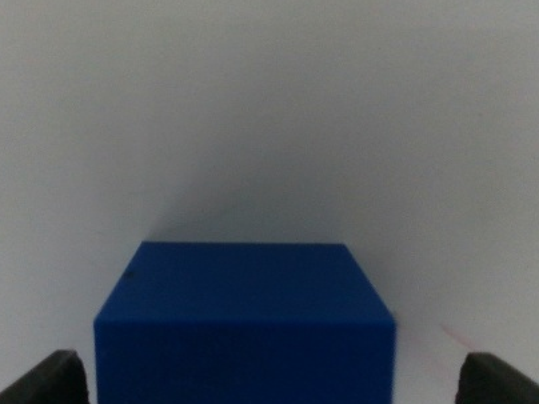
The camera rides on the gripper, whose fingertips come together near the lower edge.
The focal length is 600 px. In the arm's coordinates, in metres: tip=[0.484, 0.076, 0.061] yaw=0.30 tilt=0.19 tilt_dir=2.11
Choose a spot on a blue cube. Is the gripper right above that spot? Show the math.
Blue cube: pixel (243, 354)
Where the gripper would land: (274, 394)
Error right in the image ≈ -0.006 m
Error up in the image ≈ 0.011 m
Image right, in the arm's axes = (cos(yaw), sin(yaw)) = (cos(0.30), sin(0.30)) = (0.955, 0.296)
Image up, in the arm's axes = (-sin(yaw), cos(yaw)) = (-0.296, 0.955)
Move = error right × image right + error up × image up = -0.006 × (0.955, 0.296) + 0.011 × (-0.296, 0.955) = (-0.009, 0.009) m
Target = tip + move = (0.484, 0.076) + (-0.009, 0.009) = (0.475, 0.085) m
Length of the move = √((-0.009)² + 0.009²) = 0.013 m
Lined up (within 0.02 m)? 0.013 < 0.02, so yes
